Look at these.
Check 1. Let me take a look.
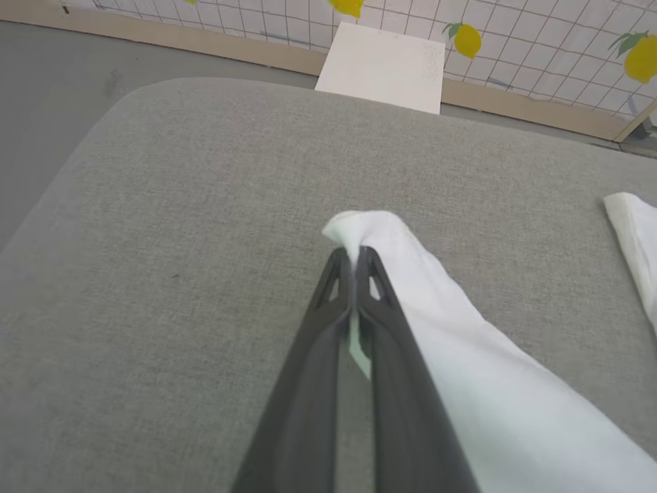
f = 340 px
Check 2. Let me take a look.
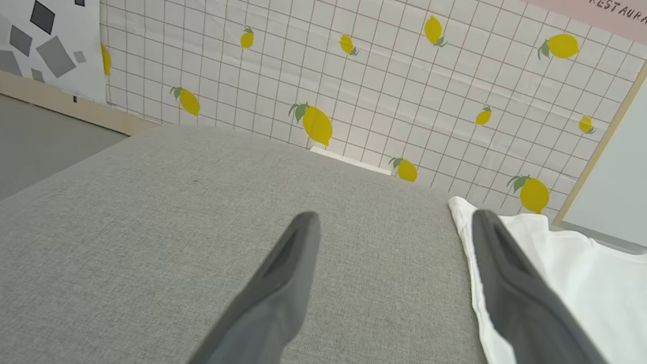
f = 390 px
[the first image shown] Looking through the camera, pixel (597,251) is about 0.191 m away.
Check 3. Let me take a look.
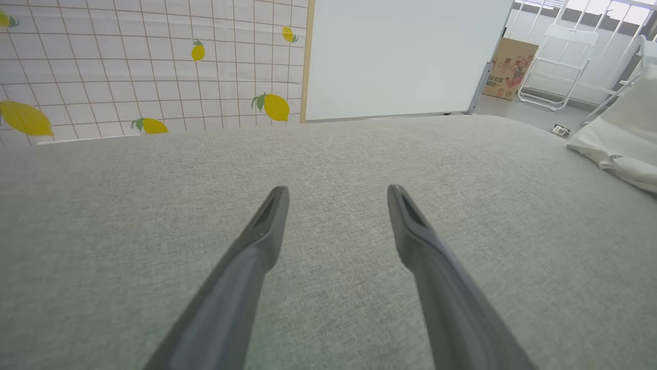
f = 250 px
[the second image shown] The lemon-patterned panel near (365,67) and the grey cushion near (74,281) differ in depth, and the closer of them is the grey cushion.
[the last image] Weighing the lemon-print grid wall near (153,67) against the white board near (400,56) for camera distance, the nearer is the lemon-print grid wall.
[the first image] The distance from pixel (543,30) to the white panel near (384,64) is 0.300 m.
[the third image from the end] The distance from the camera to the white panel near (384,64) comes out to 0.610 m.
